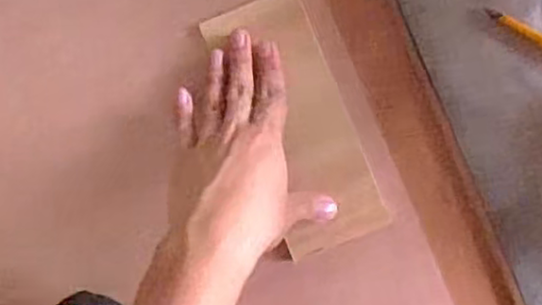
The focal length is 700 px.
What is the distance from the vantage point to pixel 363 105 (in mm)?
504

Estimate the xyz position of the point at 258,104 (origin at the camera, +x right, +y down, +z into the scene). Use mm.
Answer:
(-8, -33, 482)

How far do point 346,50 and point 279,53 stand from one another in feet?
0.157

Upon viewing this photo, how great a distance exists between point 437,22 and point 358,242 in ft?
0.579

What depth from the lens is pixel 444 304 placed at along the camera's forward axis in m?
0.499

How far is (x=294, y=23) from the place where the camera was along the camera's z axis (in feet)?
1.682

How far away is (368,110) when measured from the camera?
19.80 inches

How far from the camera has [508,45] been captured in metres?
0.520

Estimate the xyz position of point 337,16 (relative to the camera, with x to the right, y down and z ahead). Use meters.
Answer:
(0.049, -0.099, 0.510)

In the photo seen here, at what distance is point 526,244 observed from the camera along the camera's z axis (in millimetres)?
514

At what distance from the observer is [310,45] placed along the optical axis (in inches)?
20.06

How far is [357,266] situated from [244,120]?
135 mm

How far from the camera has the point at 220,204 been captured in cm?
40.4

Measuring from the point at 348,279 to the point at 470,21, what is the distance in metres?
0.214

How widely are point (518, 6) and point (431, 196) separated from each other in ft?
0.528

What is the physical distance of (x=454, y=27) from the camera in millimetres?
525

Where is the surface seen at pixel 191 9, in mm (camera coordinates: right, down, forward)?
(-59, -106, 523)
